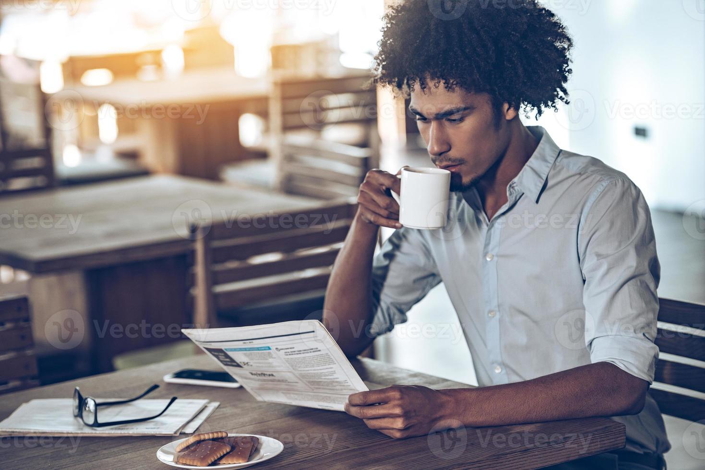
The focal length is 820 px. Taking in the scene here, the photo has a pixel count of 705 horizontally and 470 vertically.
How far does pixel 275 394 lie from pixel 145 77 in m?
6.39

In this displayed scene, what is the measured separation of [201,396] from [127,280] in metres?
1.37

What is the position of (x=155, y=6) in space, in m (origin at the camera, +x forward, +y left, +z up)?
(7.19, 1.73, 2.00)

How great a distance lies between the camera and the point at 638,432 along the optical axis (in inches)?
53.0

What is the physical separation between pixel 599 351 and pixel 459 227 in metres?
0.43

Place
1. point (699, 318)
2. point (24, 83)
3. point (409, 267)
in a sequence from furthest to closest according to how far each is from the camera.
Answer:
point (24, 83) → point (409, 267) → point (699, 318)

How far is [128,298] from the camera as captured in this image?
2602mm

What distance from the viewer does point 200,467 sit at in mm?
993

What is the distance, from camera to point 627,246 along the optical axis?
124 centimetres

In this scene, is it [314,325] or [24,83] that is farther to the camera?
[24,83]

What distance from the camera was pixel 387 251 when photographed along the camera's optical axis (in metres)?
1.64

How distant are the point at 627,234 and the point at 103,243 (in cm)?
154

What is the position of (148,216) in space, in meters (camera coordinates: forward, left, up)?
(2.68, 0.67, 0.06)

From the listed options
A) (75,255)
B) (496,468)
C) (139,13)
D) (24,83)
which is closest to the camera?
(496,468)

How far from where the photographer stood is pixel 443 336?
3.56 m

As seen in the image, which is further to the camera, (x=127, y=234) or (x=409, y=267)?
(x=127, y=234)

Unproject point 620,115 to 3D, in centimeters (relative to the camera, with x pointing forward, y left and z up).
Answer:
(575, -188, 84)

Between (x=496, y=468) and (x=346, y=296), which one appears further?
(x=346, y=296)

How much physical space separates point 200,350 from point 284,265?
32 centimetres

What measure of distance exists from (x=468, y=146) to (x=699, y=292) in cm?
297

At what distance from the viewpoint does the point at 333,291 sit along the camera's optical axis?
155 centimetres

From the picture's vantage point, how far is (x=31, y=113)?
11.8 feet

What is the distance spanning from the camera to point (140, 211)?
109 inches
